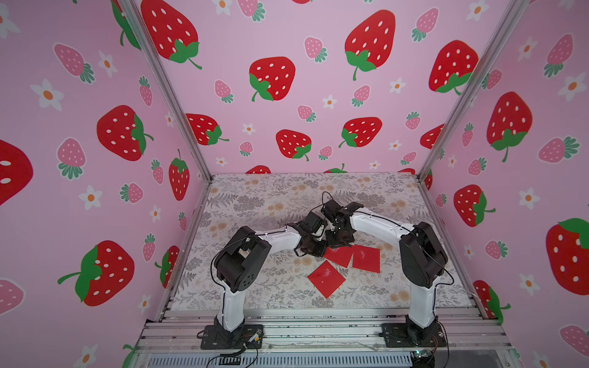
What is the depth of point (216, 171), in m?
1.243
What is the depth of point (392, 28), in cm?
76.1
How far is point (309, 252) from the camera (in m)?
0.854
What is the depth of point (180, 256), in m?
0.994
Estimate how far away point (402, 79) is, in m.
0.893
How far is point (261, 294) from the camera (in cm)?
84.7
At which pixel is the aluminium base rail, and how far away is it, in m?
(293, 338), 0.763 m
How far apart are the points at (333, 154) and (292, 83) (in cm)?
41.0
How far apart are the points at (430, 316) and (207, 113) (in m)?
1.130
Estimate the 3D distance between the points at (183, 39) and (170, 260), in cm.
83.7
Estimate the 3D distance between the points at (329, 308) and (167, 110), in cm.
101.1
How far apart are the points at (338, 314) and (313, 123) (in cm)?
80.6
